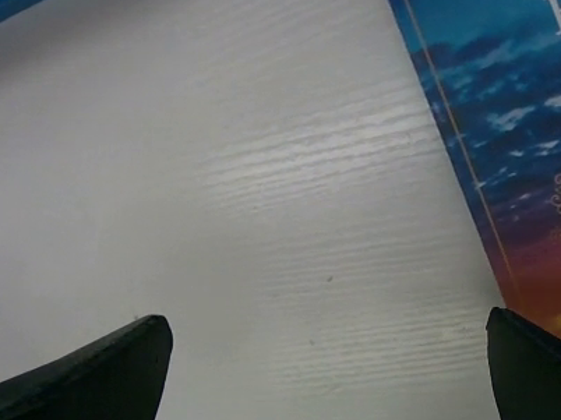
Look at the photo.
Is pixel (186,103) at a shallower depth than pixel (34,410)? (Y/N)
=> N
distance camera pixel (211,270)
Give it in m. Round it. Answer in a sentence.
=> The distance from the camera to pixel (211,270) is 0.28 m.
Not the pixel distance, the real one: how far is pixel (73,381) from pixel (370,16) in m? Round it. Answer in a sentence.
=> Pixel (73,381) and pixel (370,16) sit about 0.18 m from each other.
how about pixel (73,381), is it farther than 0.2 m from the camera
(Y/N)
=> N
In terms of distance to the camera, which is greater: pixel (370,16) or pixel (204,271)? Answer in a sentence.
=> From the camera's viewpoint, the farther of pixel (370,16) and pixel (204,271) is pixel (204,271).
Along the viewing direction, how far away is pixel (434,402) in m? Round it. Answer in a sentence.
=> The photo places pixel (434,402) at a depth of 0.23 m.
